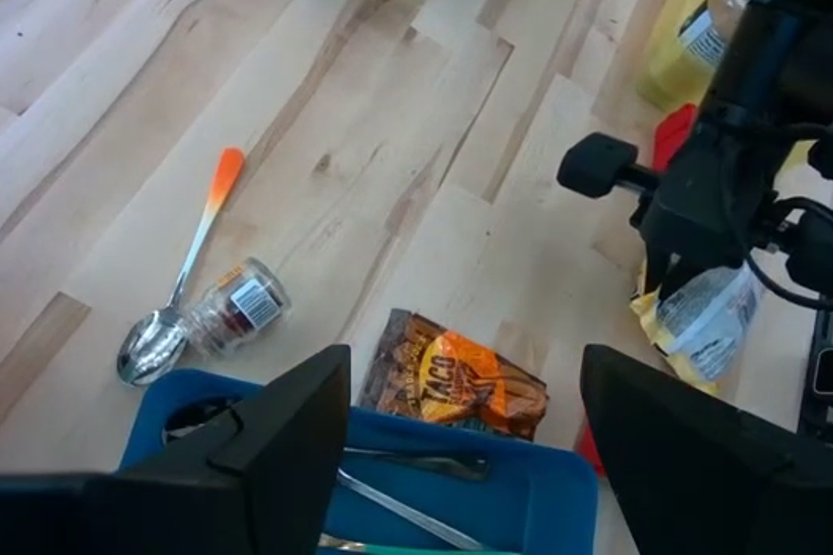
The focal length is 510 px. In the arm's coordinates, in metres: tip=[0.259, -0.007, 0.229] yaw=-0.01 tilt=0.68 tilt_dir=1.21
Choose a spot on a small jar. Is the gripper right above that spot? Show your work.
Small jar: pixel (247, 301)
Going straight down, the gripper lands at: (342, 405)
Gap right in the image: about -0.063 m
Gap up in the image: about 0.057 m
Image right, in the arm's axes = (cos(yaw), sin(yaw)) = (cos(-0.01), sin(-0.01)) = (1.000, -0.010)
Image up, in the arm's axes = (-sin(yaw), cos(yaw)) = (0.010, 1.000)
Move = gap right * image right + gap up * image up = -0.063 * (1.000, -0.010) + 0.057 * (0.010, 1.000) = (-0.062, 0.058) m
New position = tip + move = (0.259, -0.007) + (-0.062, 0.058) = (0.197, 0.051) m
Distance to move = sqrt((-0.062)^2 + 0.058^2) = 0.085 m
Lined up (within 0.02 m)? 0.085 >= 0.02, so no
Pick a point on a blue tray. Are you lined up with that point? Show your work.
Blue tray: pixel (523, 509)
Going straight down, the gripper lands at: (342, 405)
Gap right in the image: about 0.125 m
Gap up in the image: about -0.069 m
Image right, in the arm's axes = (cos(yaw), sin(yaw)) = (cos(-0.01), sin(-0.01)) = (1.000, -0.010)
Image up, in the arm's axes = (-sin(yaw), cos(yaw)) = (0.010, 1.000)
Move = gap right * image right + gap up * image up = 0.125 * (1.000, -0.010) + (-0.069) * (0.010, 1.000) = (0.124, -0.070) m
New position = tip + move = (0.259, -0.007) + (0.124, -0.070) = (0.383, -0.077) m
Distance to move = sqrt(0.124^2 + (-0.070)^2) = 0.142 m
Lined up (within 0.02 m)? 0.142 >= 0.02, so no
